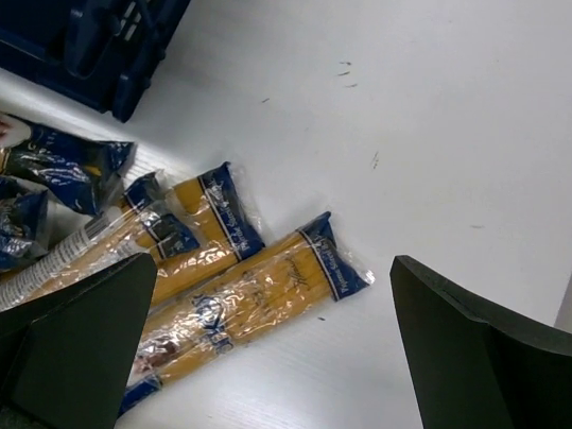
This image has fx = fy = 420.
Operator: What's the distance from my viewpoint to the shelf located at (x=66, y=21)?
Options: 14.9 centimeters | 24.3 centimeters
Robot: 24.3 centimeters
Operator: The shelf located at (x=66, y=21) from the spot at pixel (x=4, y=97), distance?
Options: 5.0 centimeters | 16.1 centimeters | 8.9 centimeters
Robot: 16.1 centimeters
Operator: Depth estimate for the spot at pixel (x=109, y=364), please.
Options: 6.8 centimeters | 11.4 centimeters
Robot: 11.4 centimeters
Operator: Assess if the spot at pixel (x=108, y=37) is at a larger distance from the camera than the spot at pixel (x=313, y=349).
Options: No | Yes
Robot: No
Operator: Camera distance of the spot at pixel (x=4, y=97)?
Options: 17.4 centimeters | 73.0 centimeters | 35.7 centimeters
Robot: 35.7 centimeters
